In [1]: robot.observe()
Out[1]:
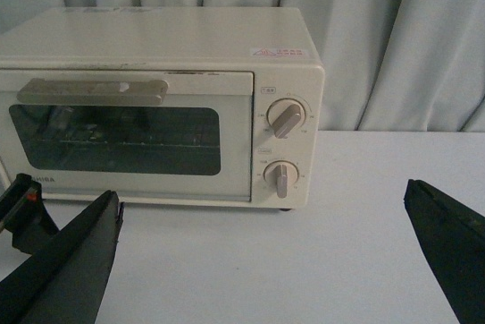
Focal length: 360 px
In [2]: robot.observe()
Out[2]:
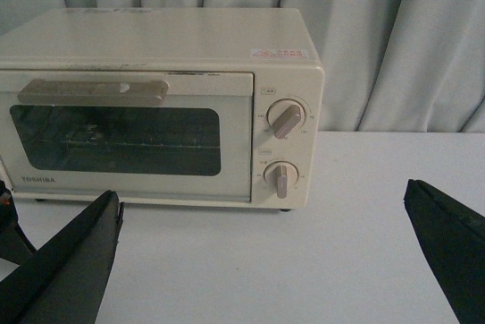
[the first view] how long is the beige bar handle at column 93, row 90 13.4 centimeters
